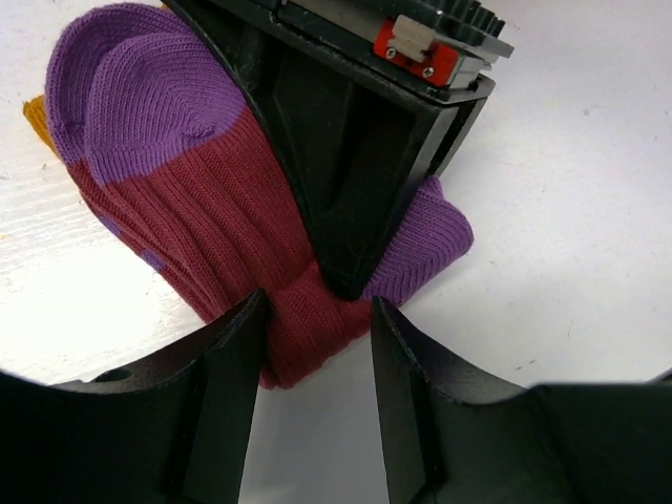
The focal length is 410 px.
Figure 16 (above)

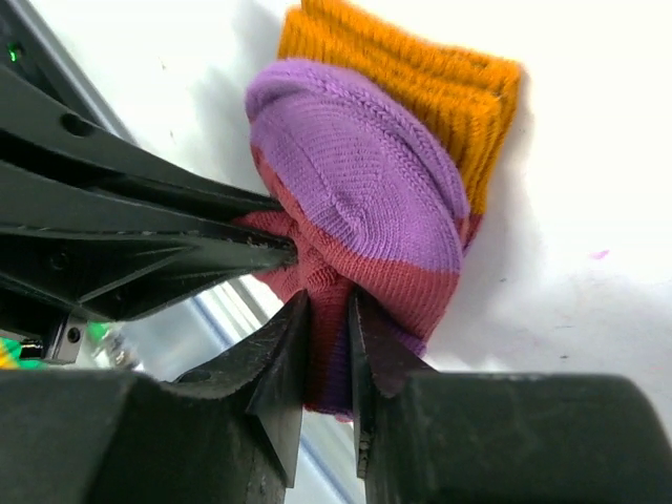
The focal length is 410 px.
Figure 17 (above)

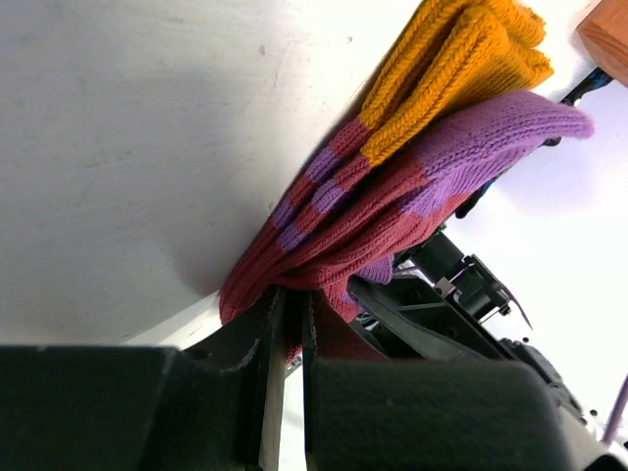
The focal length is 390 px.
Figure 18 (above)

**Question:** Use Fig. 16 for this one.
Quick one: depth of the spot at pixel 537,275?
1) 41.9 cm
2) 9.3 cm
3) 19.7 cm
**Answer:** 3)

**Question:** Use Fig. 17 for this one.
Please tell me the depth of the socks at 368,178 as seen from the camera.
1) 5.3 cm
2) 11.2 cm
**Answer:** 2)

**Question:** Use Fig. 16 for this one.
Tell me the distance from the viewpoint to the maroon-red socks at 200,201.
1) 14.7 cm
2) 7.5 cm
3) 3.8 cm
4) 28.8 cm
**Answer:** 1)

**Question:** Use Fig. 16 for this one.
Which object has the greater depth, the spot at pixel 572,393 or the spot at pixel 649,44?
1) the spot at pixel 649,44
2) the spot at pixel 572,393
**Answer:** 1)

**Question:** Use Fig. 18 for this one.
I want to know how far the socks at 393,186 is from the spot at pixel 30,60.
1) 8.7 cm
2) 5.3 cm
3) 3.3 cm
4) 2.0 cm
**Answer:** 1)

